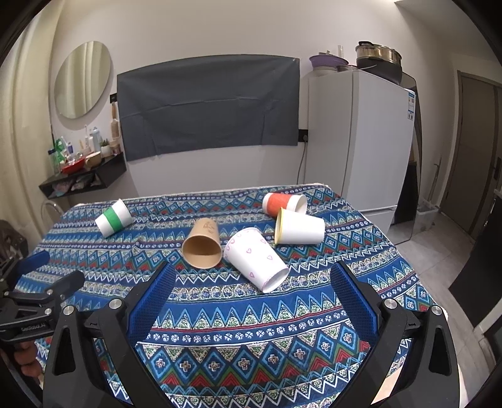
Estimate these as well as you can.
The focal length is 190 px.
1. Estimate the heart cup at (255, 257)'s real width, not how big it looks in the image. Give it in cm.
6.1
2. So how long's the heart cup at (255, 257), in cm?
10.8
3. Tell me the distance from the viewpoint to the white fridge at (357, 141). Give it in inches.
28.8
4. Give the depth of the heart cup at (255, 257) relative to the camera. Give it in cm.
27.8
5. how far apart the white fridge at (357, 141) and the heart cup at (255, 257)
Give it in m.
0.758
